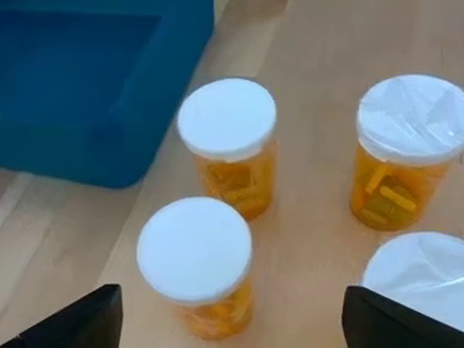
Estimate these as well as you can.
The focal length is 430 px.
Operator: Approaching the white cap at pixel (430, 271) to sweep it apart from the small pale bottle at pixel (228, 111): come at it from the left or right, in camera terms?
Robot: left
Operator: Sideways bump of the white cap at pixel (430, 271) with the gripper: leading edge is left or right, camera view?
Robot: right
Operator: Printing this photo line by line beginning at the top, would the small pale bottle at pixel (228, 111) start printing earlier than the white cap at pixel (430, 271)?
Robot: yes
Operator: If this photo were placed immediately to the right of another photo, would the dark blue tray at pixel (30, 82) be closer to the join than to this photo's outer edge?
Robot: yes
